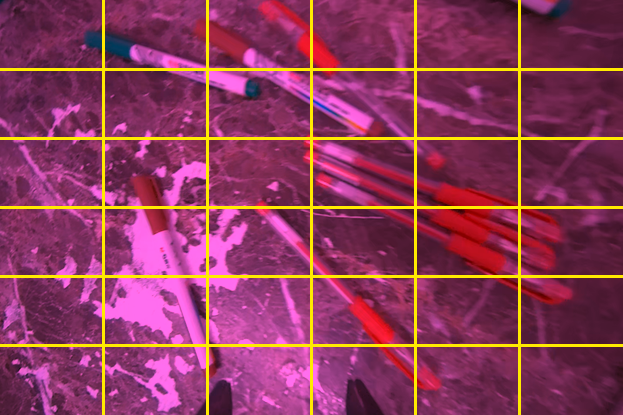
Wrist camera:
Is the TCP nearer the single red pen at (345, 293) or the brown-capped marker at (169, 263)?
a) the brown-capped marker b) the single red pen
b)
